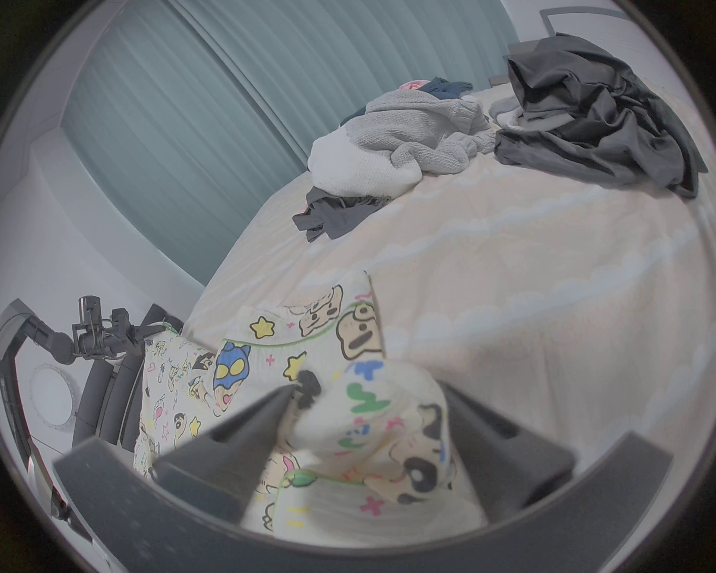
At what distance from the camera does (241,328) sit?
15.2 cm

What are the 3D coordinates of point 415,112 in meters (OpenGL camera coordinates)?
(0.073, 0.221, -0.189)

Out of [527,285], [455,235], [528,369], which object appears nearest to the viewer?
[528,369]

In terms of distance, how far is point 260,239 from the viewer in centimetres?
46.4

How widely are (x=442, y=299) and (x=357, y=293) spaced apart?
2.50 inches

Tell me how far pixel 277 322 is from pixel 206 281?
213.9 cm

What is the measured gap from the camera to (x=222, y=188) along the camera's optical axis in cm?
114.0

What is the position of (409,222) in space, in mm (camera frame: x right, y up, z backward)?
(49, 61, -176)

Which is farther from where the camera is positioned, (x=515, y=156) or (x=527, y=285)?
(x=515, y=156)

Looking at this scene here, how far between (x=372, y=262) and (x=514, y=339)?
119mm

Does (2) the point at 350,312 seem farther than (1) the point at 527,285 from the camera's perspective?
Yes

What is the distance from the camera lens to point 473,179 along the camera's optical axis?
0.558 feet

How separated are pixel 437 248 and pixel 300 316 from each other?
13.0cm

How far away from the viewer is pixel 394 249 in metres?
0.163

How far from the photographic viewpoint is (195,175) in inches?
40.09

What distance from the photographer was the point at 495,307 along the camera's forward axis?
0.091m

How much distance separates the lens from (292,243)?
309 mm

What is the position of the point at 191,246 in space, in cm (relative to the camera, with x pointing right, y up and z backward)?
(-152.7, 36.2, -140.6)

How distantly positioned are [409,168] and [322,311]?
0.180 metres

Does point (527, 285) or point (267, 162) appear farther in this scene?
point (267, 162)

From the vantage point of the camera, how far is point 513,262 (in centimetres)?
9.9

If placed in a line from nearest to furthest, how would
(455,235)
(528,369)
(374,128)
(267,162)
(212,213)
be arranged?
(528,369) < (455,235) < (374,128) < (267,162) < (212,213)

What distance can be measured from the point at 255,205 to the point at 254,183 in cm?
17.2
